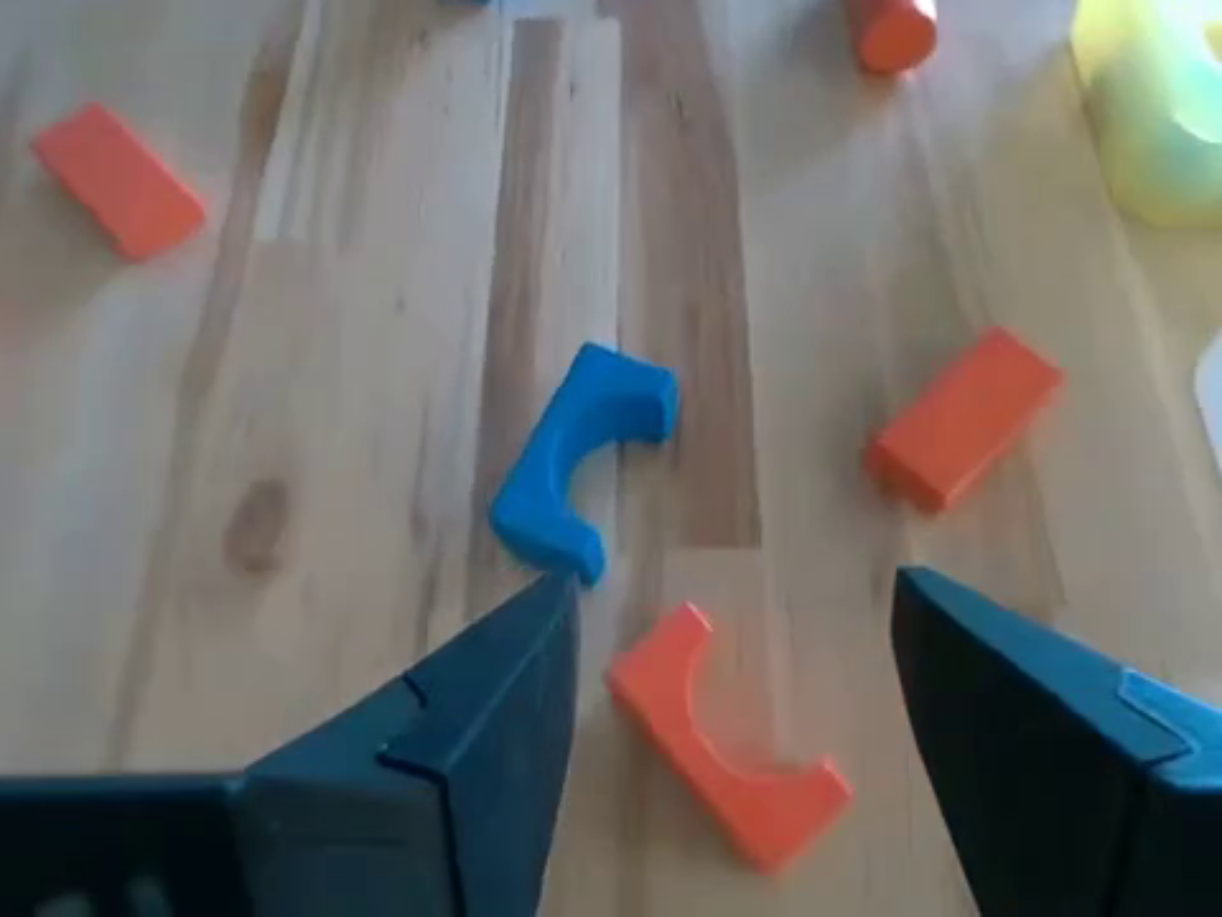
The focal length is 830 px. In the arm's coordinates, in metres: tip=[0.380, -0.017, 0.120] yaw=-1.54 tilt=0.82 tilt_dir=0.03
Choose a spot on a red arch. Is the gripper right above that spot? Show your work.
Red arch: pixel (688, 747)
Where the gripper would land: (705, 724)
Gap right in the picture: about -0.004 m
Gap up in the picture: about -0.006 m
Picture right, in the arm's axes = (cos(yaw), sin(yaw)) = (cos(-1.54), sin(-1.54)) = (0.031, -1.000)
Picture up, in the arm's axes = (-sin(yaw), cos(yaw)) = (1.000, 0.031)
Move = gap right * picture right + gap up * picture up = -0.004 * (0.031, -1.000) + (-0.006) * (1.000, 0.031) = (-0.006, 0.004) m
Target = tip + move = (0.380, -0.017) + (-0.006, 0.004) = (0.374, -0.013) m
Length of the move = sqrt((-0.006)^2 + 0.004^2) = 0.007 m
Lined up (within 0.02 m)? 0.007 < 0.02, so yes
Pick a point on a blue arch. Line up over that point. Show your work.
Blue arch: pixel (548, 464)
Where the gripper would land: (705, 724)
Gap right in the picture: about -0.043 m
Gap up in the picture: about 0.068 m
Picture right, in the arm's axes = (cos(yaw), sin(yaw)) = (cos(-1.54), sin(-1.54)) = (0.031, -1.000)
Picture up, in the arm's axes = (-sin(yaw), cos(yaw)) = (1.000, 0.031)
Move = gap right * picture right + gap up * picture up = -0.043 * (0.031, -1.000) + 0.068 * (1.000, 0.031) = (0.067, 0.045) m
Target = tip + move = (0.380, -0.017) + (0.067, 0.045) = (0.447, 0.028) m
Length of the move = sqrt(0.067^2 + 0.045^2) = 0.081 m
Lined up already (within 0.02 m)? 0.081 >= 0.02, so no
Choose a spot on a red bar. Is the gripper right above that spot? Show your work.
Red bar: pixel (963, 416)
Where the gripper would land: (705, 724)
Gap right in the picture: about 0.081 m
Gap up in the picture: about 0.094 m
Picture right, in the arm's axes = (cos(yaw), sin(yaw)) = (cos(-1.54), sin(-1.54)) = (0.031, -1.000)
Picture up, in the arm's axes = (-sin(yaw), cos(yaw)) = (1.000, 0.031)
Move = gap right * picture right + gap up * picture up = 0.081 * (0.031, -1.000) + 0.094 * (1.000, 0.031) = (0.097, -0.078) m
Target = tip + move = (0.380, -0.017) + (0.097, -0.078) = (0.477, -0.095) m
Length of the move = sqrt(0.097^2 + (-0.078)^2) = 0.124 m
Lined up (within 0.02 m)? 0.124 >= 0.02, so no
